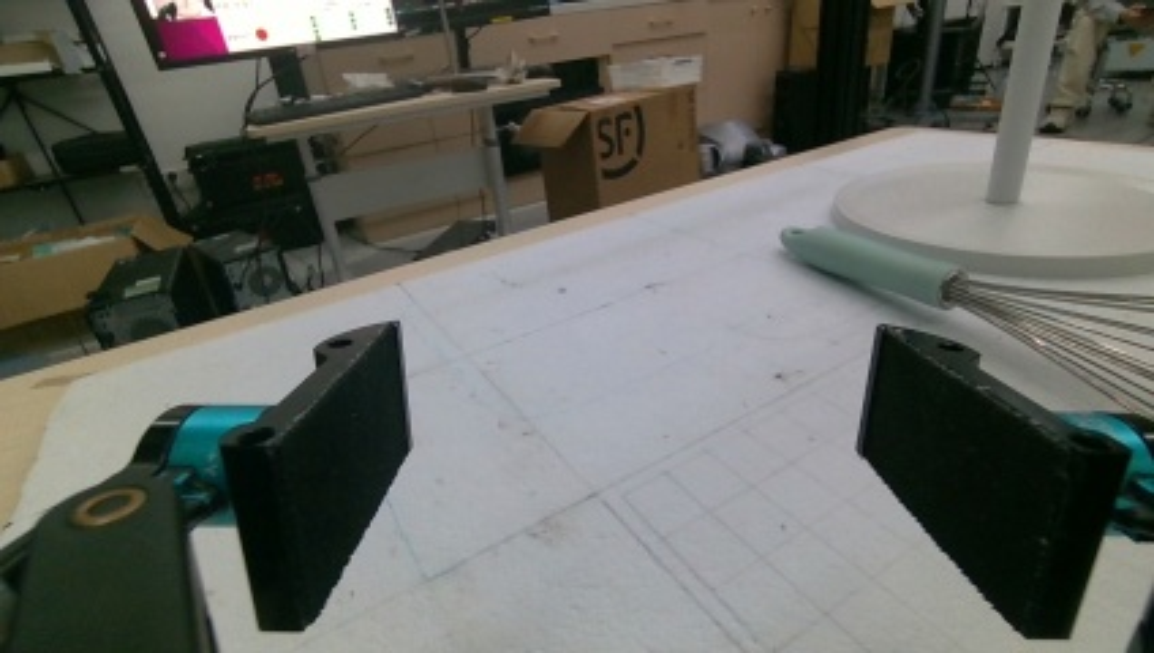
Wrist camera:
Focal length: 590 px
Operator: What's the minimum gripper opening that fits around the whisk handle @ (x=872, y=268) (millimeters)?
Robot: 25 millimeters.
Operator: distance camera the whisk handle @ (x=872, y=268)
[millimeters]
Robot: 314 millimeters.
